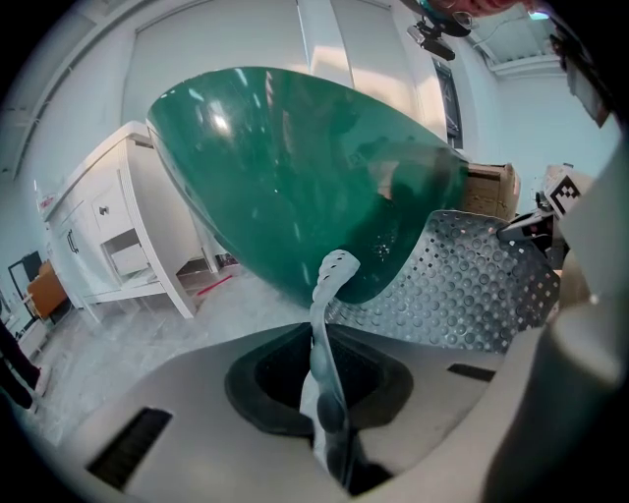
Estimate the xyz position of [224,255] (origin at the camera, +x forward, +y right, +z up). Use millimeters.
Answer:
(974, -633, -26)

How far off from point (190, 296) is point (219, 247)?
380mm

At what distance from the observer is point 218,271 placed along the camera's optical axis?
0.952 m

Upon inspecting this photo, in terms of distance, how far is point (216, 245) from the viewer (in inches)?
36.57

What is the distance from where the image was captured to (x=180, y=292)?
0.508m

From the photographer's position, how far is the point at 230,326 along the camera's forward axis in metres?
0.507

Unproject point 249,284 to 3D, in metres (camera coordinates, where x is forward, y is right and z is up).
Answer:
(0.782, -0.356, -0.179)

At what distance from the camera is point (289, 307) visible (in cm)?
58.5

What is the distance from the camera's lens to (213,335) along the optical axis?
0.468 meters

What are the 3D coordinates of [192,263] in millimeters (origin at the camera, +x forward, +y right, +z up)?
(955, -925, -88)

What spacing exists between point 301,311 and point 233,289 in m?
0.438

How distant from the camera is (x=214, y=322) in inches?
20.82

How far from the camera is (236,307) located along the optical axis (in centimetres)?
60.9

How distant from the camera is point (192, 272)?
979mm
